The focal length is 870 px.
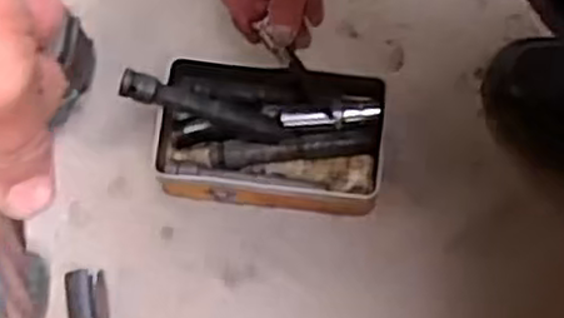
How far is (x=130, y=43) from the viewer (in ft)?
2.35

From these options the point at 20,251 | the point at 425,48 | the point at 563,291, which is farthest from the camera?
the point at 425,48

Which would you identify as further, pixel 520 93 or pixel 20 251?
pixel 520 93

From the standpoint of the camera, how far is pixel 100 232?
66.7 cm

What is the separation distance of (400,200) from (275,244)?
10.5cm

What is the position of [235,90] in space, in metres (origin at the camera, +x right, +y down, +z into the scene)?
(-0.036, -0.053, 0.684)

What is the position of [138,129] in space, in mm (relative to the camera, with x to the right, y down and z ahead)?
(-117, -24, 709)

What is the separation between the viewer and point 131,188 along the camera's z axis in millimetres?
693

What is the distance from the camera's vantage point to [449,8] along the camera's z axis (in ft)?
2.38

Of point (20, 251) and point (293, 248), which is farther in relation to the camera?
point (293, 248)

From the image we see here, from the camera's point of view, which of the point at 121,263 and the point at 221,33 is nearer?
the point at 121,263

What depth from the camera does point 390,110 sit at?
701 mm

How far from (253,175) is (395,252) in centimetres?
12.5

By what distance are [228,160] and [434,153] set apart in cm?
16.5

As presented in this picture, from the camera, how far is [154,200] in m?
0.68

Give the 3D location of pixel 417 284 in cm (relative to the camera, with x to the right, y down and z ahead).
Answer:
(10.4, 9.7, 65.9)

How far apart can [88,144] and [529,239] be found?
14.13 inches

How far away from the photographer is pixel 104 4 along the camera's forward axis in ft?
2.38

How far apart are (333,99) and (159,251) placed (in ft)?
0.59

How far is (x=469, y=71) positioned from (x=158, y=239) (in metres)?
0.28

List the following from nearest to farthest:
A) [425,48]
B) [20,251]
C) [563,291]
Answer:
[20,251], [563,291], [425,48]

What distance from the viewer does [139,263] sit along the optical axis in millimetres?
659

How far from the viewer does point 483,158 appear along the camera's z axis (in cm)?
68.7
